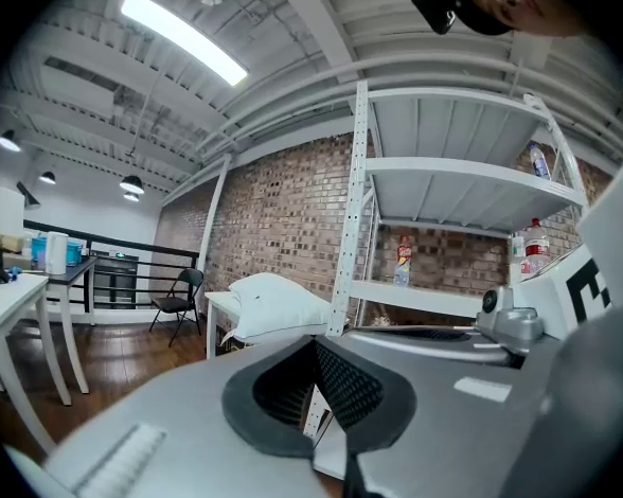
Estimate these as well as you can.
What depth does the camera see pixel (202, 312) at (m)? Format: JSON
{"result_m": 2.067}
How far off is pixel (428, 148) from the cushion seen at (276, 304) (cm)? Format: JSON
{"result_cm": 120.5}
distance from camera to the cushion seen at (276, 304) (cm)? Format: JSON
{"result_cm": 54.0}
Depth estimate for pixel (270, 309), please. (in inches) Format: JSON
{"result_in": 20.4}
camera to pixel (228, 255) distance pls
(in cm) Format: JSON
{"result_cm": 190.5}
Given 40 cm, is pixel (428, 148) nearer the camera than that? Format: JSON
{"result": false}
